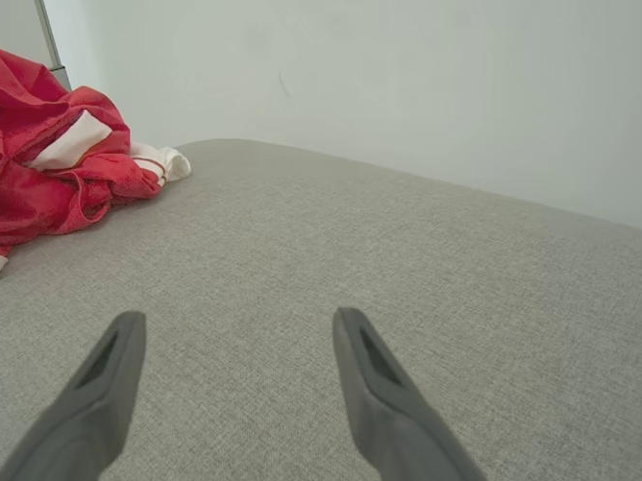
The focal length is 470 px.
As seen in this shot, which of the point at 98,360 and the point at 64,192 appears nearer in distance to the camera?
the point at 98,360

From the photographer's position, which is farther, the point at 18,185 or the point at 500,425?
the point at 18,185

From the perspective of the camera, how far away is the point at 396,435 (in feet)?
0.257

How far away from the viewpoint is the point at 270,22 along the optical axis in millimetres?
726

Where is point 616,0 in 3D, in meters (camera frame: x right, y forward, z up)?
(0.259, 0.480, 0.210)

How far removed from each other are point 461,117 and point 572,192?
0.486 ft

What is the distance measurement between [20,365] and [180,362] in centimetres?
8.9

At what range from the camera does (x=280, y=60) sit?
737mm

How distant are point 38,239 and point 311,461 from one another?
282mm

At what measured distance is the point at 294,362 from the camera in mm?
213

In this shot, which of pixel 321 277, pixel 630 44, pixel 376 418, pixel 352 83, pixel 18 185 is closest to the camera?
pixel 376 418

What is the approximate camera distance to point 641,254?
299mm

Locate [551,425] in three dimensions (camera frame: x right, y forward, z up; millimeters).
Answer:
(87, 182, -70)

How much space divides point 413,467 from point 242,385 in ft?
0.466

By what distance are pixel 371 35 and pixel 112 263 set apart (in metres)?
0.475

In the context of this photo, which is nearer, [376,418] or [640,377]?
[376,418]

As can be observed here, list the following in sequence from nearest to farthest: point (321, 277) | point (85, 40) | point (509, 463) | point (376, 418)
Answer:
point (376, 418)
point (509, 463)
point (321, 277)
point (85, 40)

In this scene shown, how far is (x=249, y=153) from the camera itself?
49.4 cm

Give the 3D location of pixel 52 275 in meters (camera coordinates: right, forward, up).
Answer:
(-0.176, 0.292, -0.021)

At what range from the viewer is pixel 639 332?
23.0cm

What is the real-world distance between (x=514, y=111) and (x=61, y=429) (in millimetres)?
580

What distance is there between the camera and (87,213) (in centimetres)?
34.7

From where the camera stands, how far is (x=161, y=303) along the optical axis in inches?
9.99
